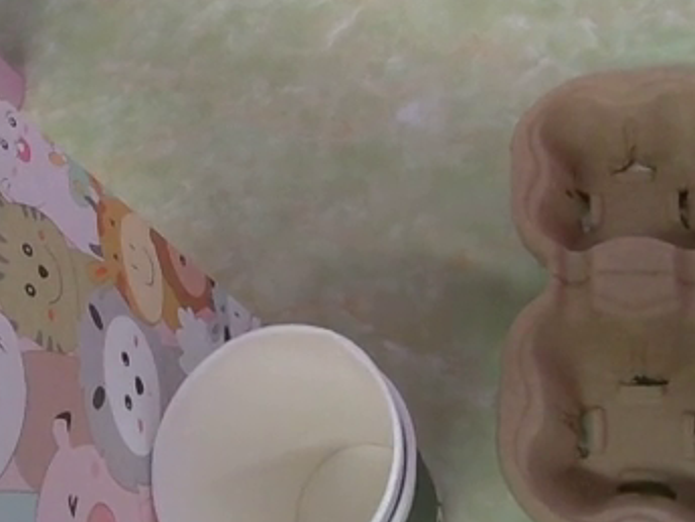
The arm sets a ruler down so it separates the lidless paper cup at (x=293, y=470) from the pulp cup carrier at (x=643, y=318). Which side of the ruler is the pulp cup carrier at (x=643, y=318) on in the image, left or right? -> Right.
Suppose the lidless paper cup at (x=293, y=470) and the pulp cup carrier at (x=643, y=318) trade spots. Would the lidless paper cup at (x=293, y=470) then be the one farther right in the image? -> Yes.
